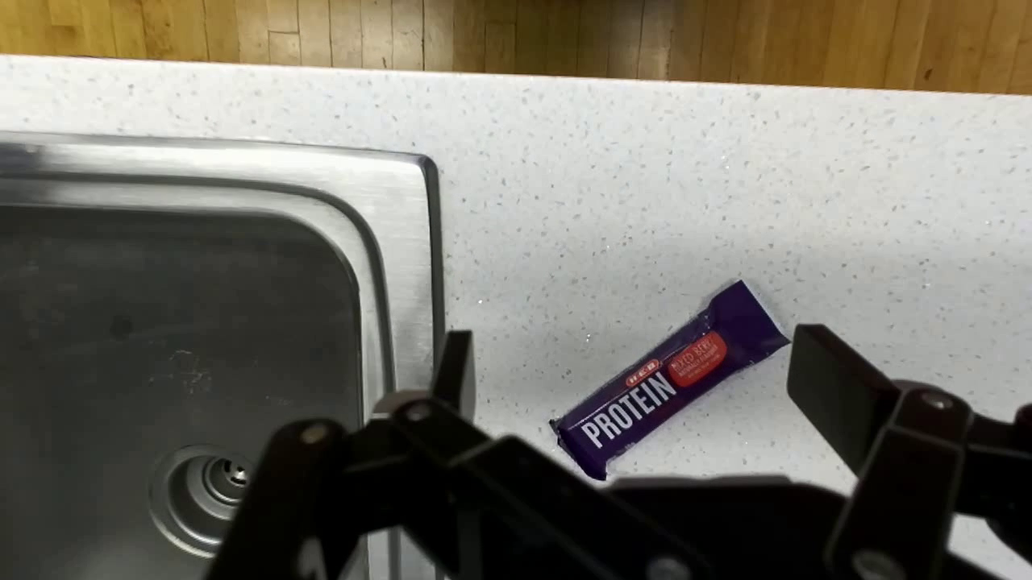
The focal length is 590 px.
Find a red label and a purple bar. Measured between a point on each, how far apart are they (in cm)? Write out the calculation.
Red label: pixel (700, 357), depth ≈ 32.6 cm
Purple bar: pixel (729, 337), depth ≈ 32.6 cm
Gap across the image ≈ 1.9 cm
Depth gap = 32.6 - 32.6 = 0.0 cm
Total distance = sqrt(gap across the image^2 + depth gap^2) = sqrt(1.9^2 + 0.0^2) = 1.9 cm
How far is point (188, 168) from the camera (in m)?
0.32
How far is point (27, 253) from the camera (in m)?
0.47
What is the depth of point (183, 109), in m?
0.31
